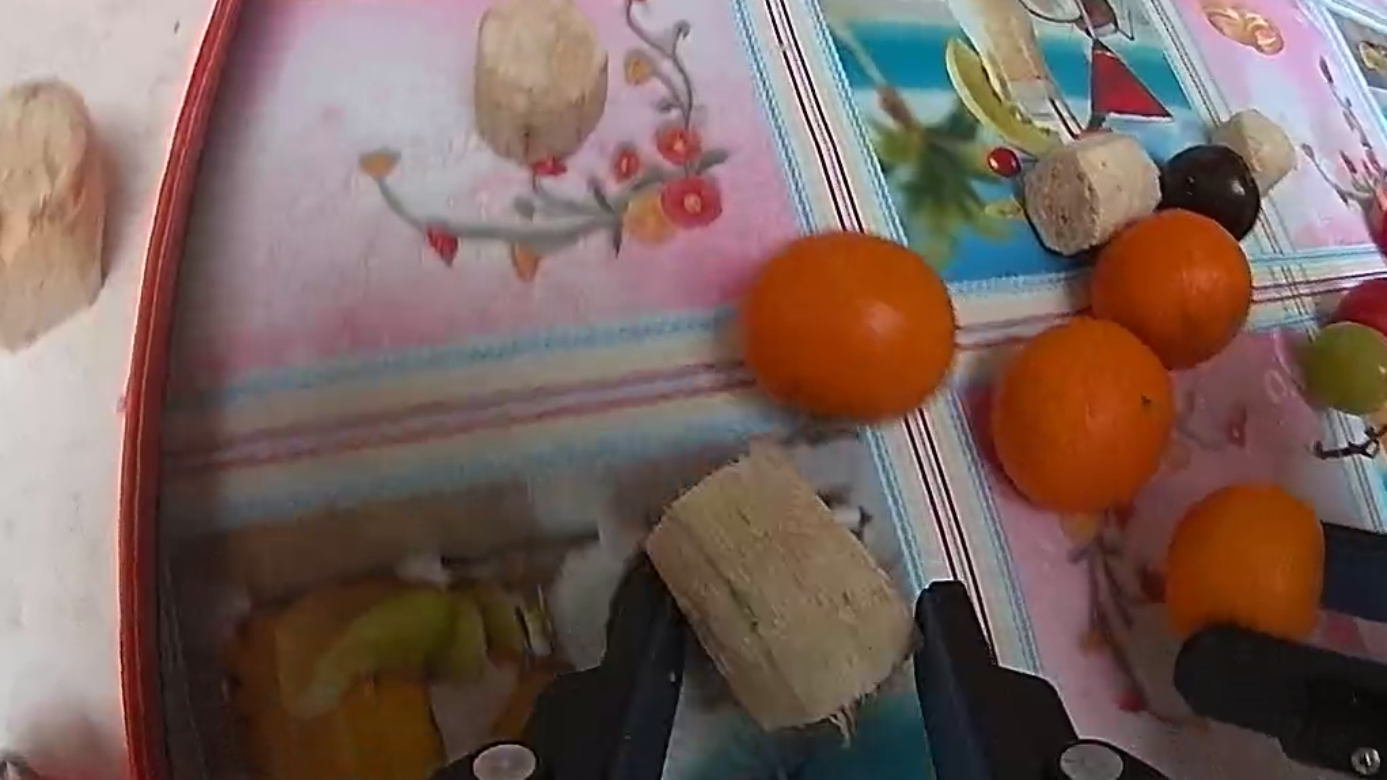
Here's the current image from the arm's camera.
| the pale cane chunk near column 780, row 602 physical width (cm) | 3 |
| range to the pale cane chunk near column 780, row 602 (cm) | 11 |
